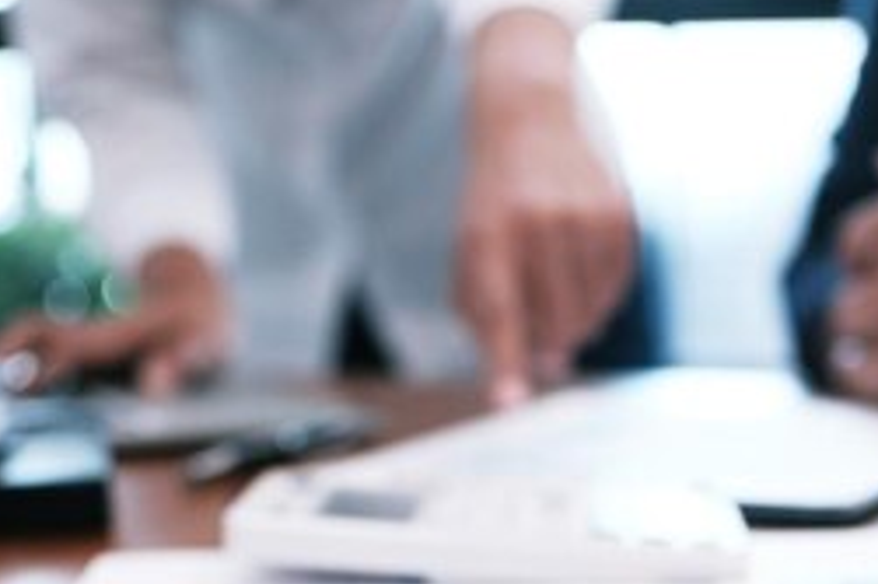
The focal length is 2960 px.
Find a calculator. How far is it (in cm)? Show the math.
Pixel: (484, 529)
Edge pixels: (225, 522), (743, 536)
Size in pixels = sqrt((743 - 225)^2 + (536 - 522)^2) = 518 px
True size: about 13.2 cm
Depth = focal length * true size / size in pixels = 2960 * 13.2 / 518 = 75.4 cm
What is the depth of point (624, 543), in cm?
74.5
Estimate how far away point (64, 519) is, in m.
0.85
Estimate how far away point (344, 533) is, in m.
0.74
